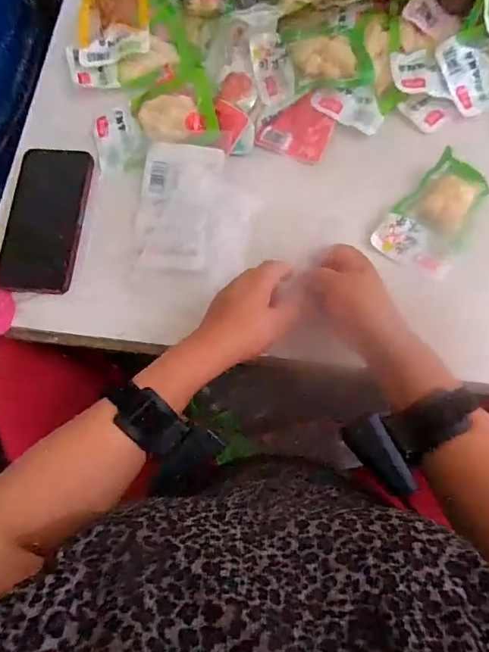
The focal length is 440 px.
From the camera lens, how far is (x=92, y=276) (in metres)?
0.463

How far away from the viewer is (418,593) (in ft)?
0.581

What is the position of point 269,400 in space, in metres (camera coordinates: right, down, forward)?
(0.021, 0.063, 0.359)

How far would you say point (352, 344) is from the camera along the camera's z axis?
14.10 inches

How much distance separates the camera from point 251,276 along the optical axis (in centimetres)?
38.7

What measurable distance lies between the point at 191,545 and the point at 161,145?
419 mm

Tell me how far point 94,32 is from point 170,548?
0.587 meters

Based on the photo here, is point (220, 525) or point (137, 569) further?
point (220, 525)

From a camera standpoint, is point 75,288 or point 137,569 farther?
point 75,288

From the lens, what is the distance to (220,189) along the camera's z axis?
47.9cm

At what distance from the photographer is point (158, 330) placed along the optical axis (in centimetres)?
43.9

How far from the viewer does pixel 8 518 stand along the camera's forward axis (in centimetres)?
26.5

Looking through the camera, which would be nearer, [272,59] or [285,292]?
[285,292]

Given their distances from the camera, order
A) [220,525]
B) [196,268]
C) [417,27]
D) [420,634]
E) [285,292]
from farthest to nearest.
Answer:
[417,27] → [196,268] → [285,292] → [220,525] → [420,634]

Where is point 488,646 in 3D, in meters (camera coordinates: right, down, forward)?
(0.097, 0.127, 0.159)

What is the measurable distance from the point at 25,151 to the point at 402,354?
1.495 ft

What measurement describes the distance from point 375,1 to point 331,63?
0.346 ft

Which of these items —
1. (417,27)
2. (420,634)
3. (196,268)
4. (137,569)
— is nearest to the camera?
(420,634)

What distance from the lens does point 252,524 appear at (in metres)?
0.224

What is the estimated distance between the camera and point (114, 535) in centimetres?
21.3

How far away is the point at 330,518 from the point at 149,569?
96 millimetres

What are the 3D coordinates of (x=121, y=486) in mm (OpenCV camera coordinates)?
(-89, 118, 316)

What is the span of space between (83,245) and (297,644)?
1.387ft
